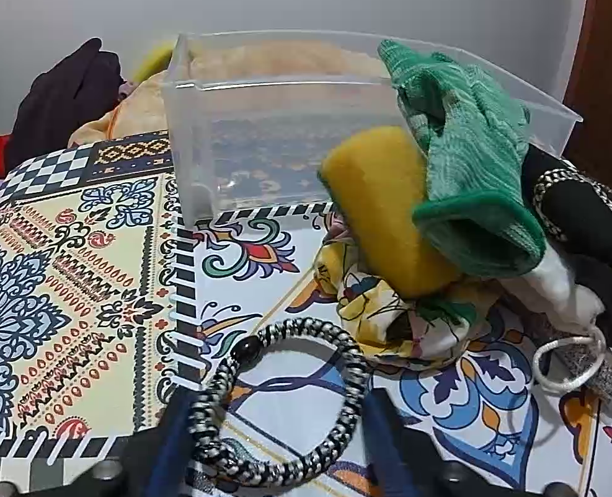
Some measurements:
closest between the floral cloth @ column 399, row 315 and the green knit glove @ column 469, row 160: the green knit glove
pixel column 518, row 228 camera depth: 11.3 cm
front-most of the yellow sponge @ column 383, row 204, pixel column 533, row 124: the yellow sponge @ column 383, row 204
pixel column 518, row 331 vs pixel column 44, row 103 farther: pixel column 44, row 103
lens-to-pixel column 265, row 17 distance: 135.4 cm
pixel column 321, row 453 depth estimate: 10.7 cm
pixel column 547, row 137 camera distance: 20.7 cm
